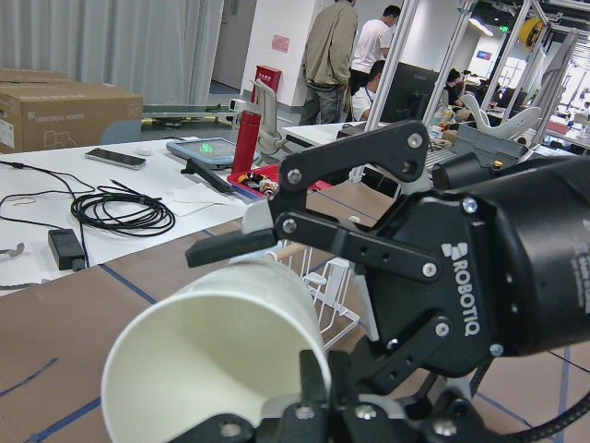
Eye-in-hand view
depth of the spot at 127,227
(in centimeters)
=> 97.8 cm, roughly.
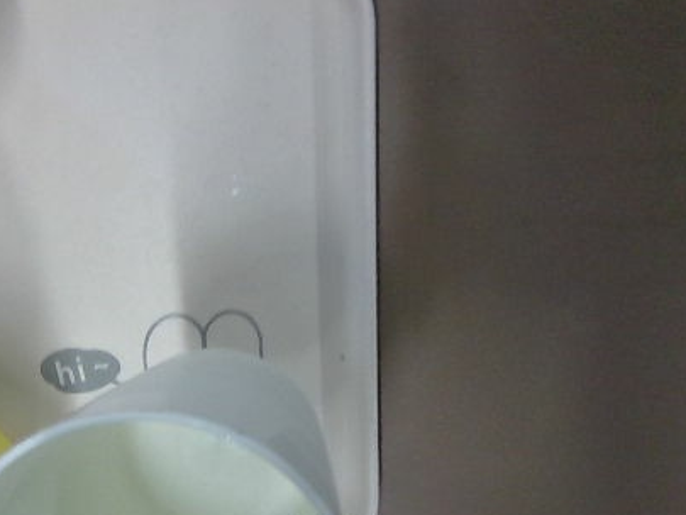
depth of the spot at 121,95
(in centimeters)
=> 25.3 cm, roughly.
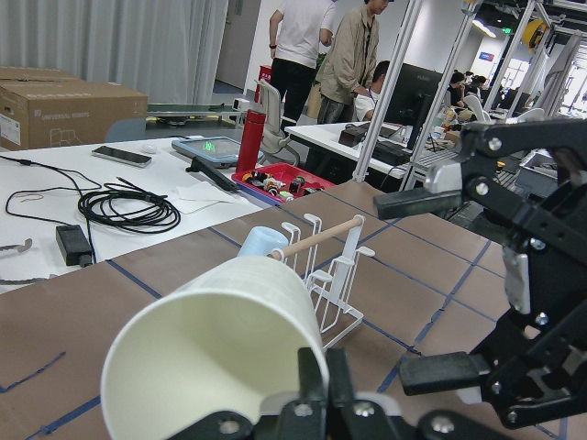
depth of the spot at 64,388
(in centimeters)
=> 48.9 cm, roughly.
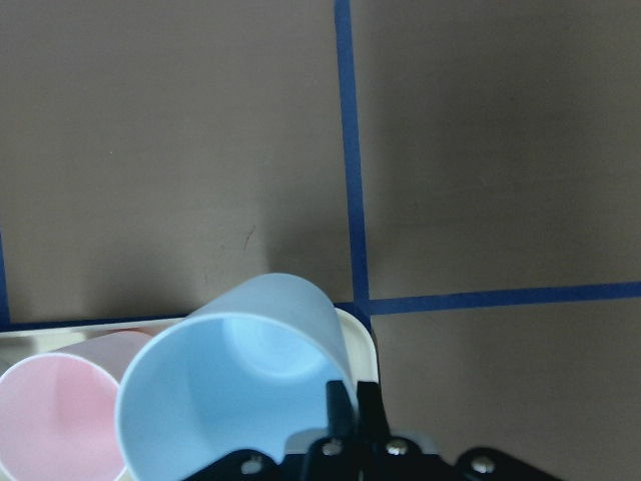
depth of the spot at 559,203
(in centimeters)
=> 28.9 cm, roughly.
